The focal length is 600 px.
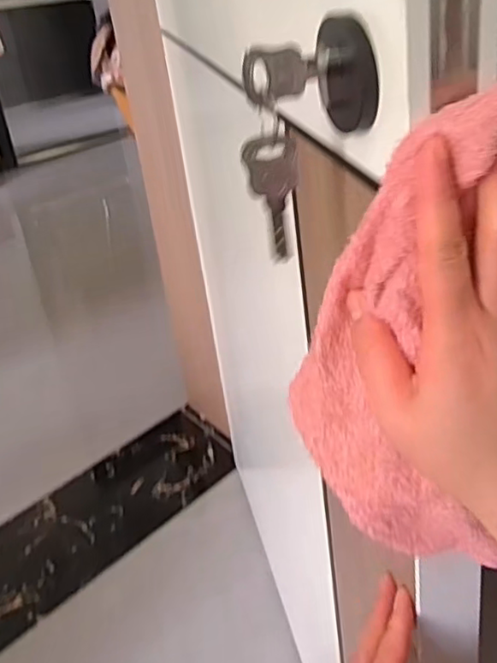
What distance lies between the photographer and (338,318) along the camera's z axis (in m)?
0.295

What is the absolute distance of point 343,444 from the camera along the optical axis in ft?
1.019

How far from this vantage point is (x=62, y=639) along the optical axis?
46.42 inches

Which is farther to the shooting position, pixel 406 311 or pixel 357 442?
pixel 357 442

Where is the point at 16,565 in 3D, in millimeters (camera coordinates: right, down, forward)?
(-414, 409, 1305)

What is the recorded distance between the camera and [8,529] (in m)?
1.384

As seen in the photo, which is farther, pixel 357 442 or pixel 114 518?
pixel 114 518

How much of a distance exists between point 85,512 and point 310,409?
45.65 inches

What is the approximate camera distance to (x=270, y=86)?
245 millimetres

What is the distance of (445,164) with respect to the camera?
0.696 ft

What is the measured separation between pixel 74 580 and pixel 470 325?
1.170 meters

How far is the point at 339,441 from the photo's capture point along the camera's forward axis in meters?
0.312

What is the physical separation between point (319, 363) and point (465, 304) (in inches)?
3.34

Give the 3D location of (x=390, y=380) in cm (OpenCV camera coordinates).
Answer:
(6.4, 2.0, 26.9)

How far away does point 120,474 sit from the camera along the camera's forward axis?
143.5 cm

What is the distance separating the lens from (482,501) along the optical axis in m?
0.261

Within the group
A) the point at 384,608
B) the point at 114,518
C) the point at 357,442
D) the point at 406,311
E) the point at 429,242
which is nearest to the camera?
the point at 429,242

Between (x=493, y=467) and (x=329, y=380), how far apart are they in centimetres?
8.3

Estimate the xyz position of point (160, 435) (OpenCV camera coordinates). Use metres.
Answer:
(-0.188, 0.219, 1.500)

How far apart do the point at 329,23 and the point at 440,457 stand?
0.196 metres

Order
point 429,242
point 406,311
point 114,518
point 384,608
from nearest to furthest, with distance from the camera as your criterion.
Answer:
point 429,242
point 406,311
point 384,608
point 114,518
